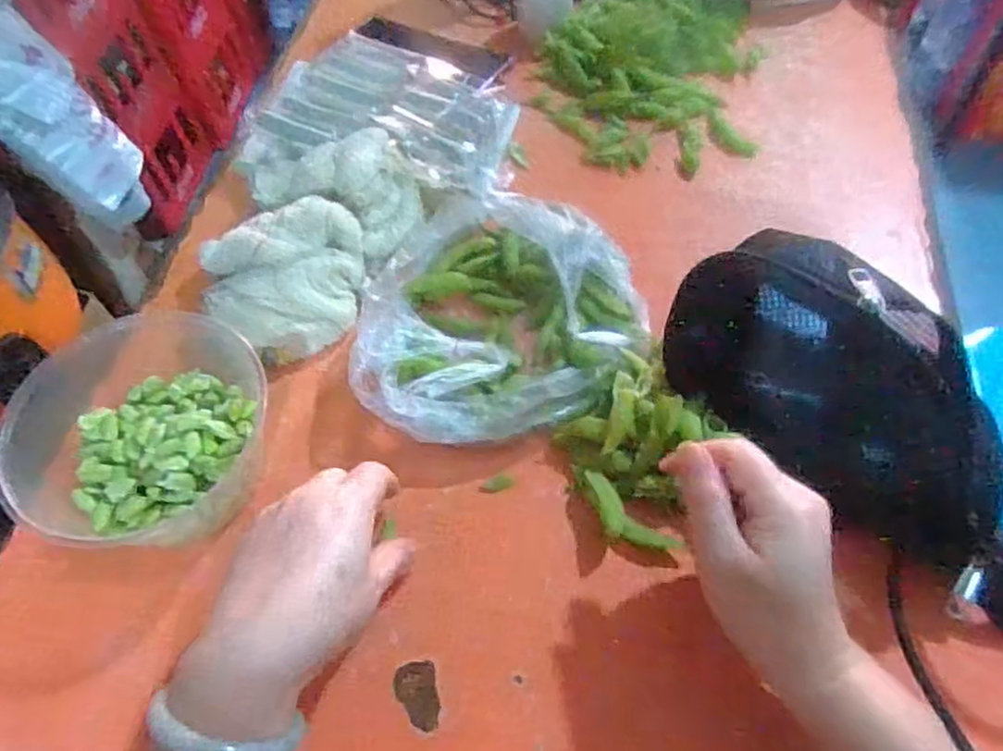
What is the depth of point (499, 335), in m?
0.433
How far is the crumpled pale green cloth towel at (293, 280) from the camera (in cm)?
48.6
